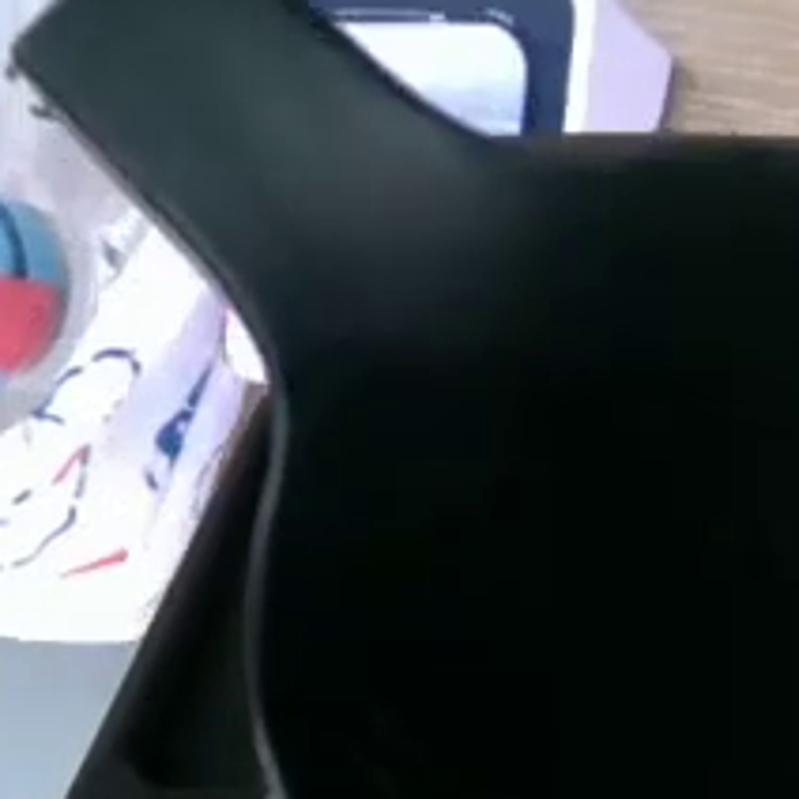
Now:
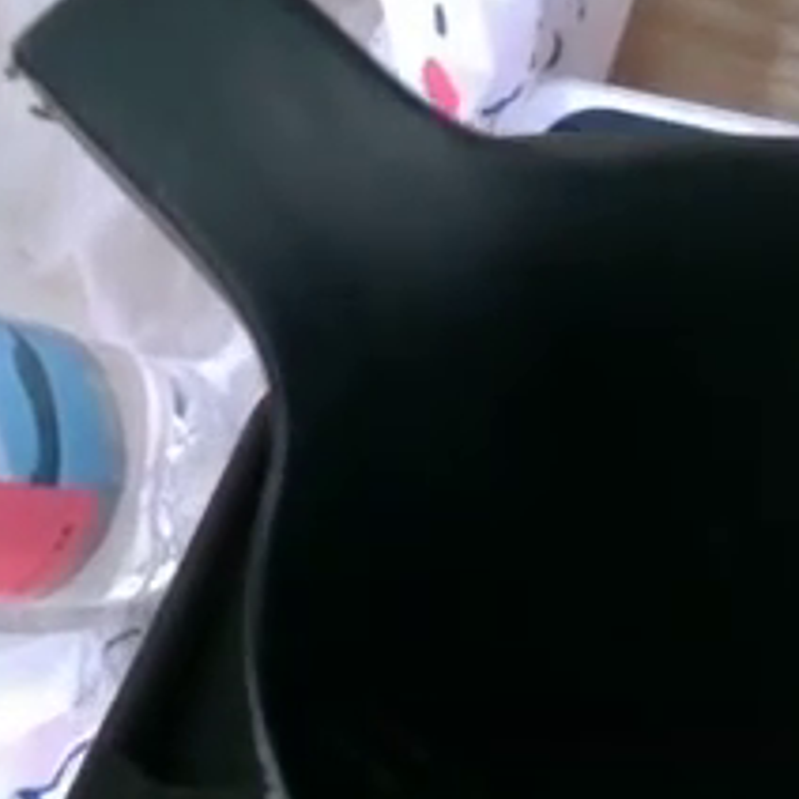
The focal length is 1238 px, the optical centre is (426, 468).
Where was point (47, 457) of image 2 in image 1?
[17, 260]
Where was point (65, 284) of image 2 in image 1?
[14, 192]
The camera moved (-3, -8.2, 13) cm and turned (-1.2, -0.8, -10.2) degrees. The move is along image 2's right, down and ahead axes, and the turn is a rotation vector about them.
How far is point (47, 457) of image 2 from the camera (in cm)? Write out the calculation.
Same point in image 1: (17, 260)
Lens distortion: small
Without the rotation = (17, 260) rotated by (1.2, 0.8, 10.2) degrees = (80, 167)
Shift in y = 167 − 457 = -290 px
Pixels from centre = 167 − 468 = -301 px
Depth = (focal length × move down − pixels from centre × move ahead) ÷ shift = (1238 × (-8.2) − (-301) × 13) ÷ (-290) = (-10151.6 − (-3913)) ÷ (-290) = -6238.6 ÷ (-290) = 21.5 cm
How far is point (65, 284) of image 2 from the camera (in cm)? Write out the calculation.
Same point in image 1: (14, 192)
Lens distortion: small
Without the rotation = (14, 192) rotated by (1.2, 0.8, 10.2) degrees = (88, 99)
Shift in y = 99 − 284 = -185 px
Pixels from centre = 99 − 468 = -369 px
Depth = (focal length × move down − pixels from centre × move ahead) ÷ shift = (1238 × (-8.2) − (-369) × 13) ÷ (-185) = (-10151.6 − (-4797)) ÷ (-185) = -5354.6 ÷ (-185) = 28.9 cm
